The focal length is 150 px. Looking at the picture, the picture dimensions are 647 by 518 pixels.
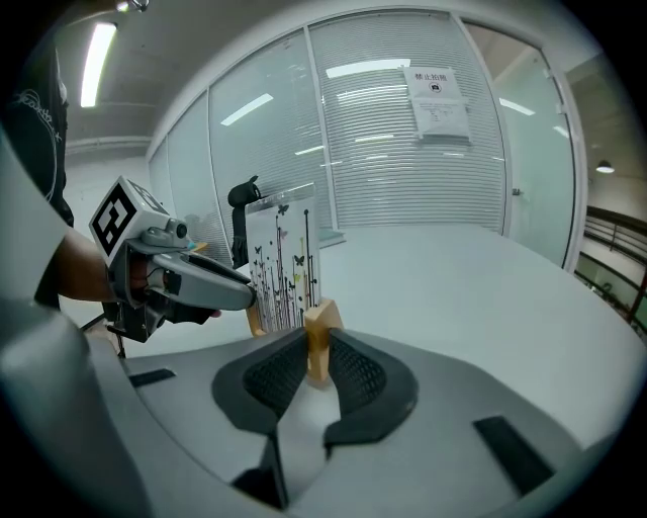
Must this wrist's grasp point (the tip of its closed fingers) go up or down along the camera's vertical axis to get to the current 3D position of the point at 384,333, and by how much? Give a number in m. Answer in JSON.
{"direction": "down", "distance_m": 0.056}

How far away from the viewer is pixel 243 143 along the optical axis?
0.964 meters

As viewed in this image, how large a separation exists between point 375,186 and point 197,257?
890 millimetres

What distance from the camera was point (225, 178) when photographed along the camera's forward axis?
1127 mm

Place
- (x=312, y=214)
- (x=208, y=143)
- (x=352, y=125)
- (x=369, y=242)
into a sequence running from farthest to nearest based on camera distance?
(x=208, y=143) → (x=352, y=125) → (x=369, y=242) → (x=312, y=214)

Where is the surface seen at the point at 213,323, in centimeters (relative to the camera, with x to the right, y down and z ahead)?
(-21.7, 13.6, 25.3)

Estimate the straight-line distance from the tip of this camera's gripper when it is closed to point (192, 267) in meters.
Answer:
0.124

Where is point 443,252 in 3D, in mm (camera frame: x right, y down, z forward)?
(373, -9, 395)

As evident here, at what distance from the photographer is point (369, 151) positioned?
0.748 meters

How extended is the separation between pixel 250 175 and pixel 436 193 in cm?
127.9

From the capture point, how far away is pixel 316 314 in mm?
106

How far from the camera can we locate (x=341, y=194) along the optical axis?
0.891 meters

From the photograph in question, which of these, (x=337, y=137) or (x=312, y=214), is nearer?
(x=312, y=214)

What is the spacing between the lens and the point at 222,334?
0.225 metres

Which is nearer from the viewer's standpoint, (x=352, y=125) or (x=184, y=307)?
(x=184, y=307)

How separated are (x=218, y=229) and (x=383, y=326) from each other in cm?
166.2

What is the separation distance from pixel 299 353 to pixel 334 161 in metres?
0.980

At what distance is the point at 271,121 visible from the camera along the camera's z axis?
33.27 inches

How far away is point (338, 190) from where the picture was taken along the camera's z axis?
889 mm

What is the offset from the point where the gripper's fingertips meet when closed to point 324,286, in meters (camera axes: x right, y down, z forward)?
(0.012, 0.017, 0.230)

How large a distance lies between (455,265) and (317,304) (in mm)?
398

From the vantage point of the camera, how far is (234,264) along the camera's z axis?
3.144 feet

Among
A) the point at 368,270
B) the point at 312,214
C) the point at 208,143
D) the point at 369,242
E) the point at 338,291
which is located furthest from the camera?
the point at 208,143

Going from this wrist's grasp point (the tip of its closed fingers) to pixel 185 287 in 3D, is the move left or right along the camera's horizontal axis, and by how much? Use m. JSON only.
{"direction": "left", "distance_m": 0.116}

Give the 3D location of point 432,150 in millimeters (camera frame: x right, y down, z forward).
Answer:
(603, -576, 625)

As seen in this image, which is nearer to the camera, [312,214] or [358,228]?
[312,214]

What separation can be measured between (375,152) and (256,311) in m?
0.950
